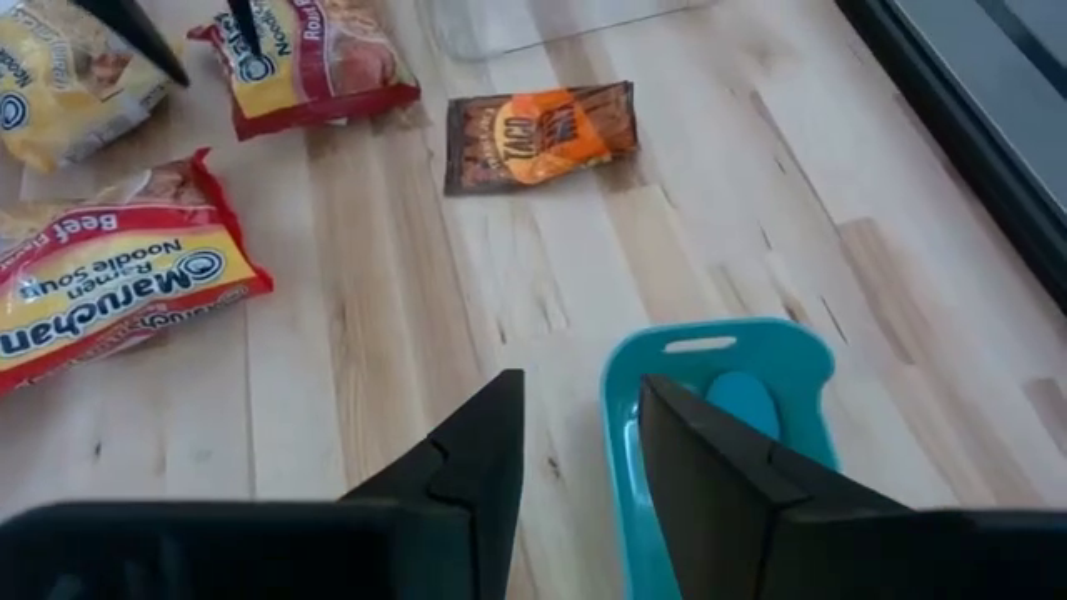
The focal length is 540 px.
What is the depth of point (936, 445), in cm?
27.6
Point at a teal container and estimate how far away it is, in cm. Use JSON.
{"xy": [764, 349], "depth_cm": 25.4}
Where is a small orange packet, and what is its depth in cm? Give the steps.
Pixel: (524, 135)
Endpoints: (447, 148), (635, 129)
Size in the image = sqrt((635 - 447)**2 + (148 - 129)**2) = 189 px
Actual size ~ 12.0 cm
Distance from the camera = focal length * actual size / size in the image = 540 * 12.0 / 189 = 34.3 cm
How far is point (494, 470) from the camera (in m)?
0.069
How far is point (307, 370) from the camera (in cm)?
29.2
